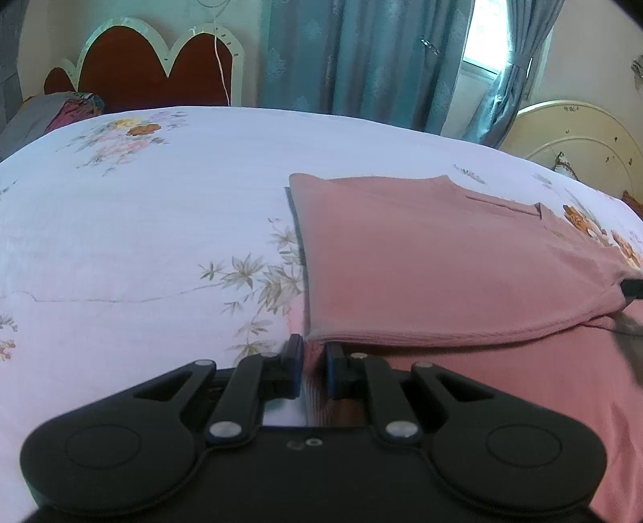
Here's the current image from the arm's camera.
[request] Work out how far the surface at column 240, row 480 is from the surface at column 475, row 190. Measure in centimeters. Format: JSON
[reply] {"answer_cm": 41.5}
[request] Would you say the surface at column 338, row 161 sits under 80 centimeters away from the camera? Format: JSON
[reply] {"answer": true}
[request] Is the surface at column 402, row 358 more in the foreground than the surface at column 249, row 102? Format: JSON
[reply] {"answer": true}
